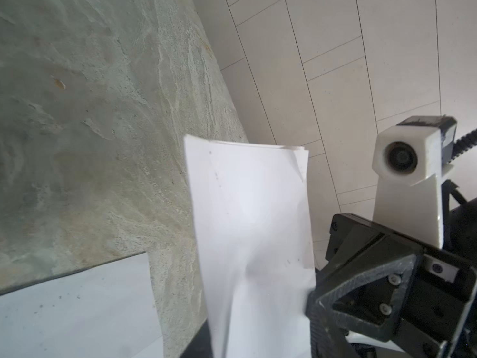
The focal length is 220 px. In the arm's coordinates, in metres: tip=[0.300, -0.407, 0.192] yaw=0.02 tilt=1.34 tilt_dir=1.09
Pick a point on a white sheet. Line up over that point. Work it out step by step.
White sheet: at (247, 181)
Spot straight below the gripper: (50, 327)
Offset right in the image ≈ -0.035 m (measured parallel to the ground, though from here the point appears right of the landing spot)
Offset up in the image ≈ 0.042 m
Image right, in the arm's axes = (cos(yaw), sin(yaw)) = (cos(0.02), sin(0.02)) = (1.000, 0.020)
Image up, in the arm's axes = (-sin(yaw), cos(yaw)) = (-0.020, 1.000)
Move = offset right × image right + offset up × image up = -0.035 × (1.000, 0.020) + 0.042 × (-0.020, 1.000) = (-0.036, 0.041) m
New position = tip + move = (0.300, -0.407) + (-0.036, 0.041) = (0.264, -0.366) m
Length of the move = √((-0.036)² + 0.041²) = 0.055 m
Lined up to begin with (within 0.02 m)? 0.055 ≥ 0.02, so no
